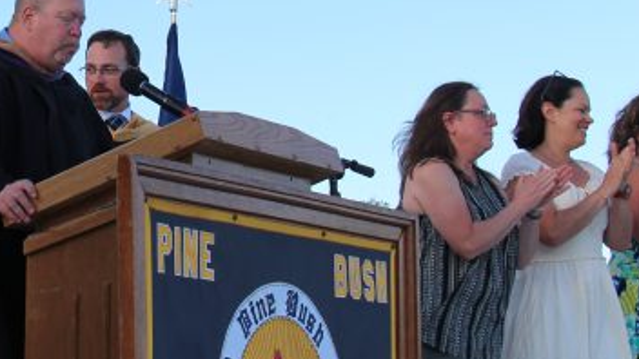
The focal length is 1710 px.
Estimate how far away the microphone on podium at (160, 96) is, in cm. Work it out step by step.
Opposite edges: (121, 72), (184, 117)
Actual size: about 18.4 cm
Apparent size = sqrt((184 - 121)^2 + (117 - 72)^2) = 77 px
Depth = focal length * actual size / apparent size = 1710 * 18.4 / 77 = 408.6 cm
